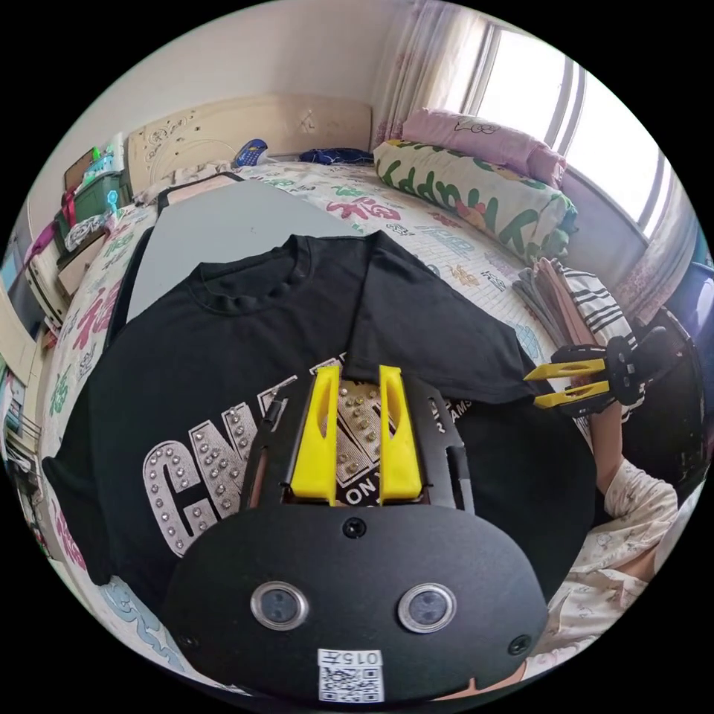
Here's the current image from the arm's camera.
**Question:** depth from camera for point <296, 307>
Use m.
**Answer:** It's about 0.325 metres away.

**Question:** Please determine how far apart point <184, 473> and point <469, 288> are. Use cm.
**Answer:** They're about 67.3 centimetres apart.

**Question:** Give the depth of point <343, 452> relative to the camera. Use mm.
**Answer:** About 222 millimetres.

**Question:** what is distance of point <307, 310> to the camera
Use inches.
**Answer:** It's about 12.8 inches away.

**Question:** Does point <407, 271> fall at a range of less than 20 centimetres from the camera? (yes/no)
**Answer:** No

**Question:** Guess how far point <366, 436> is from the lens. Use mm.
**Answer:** Around 235 millimetres.

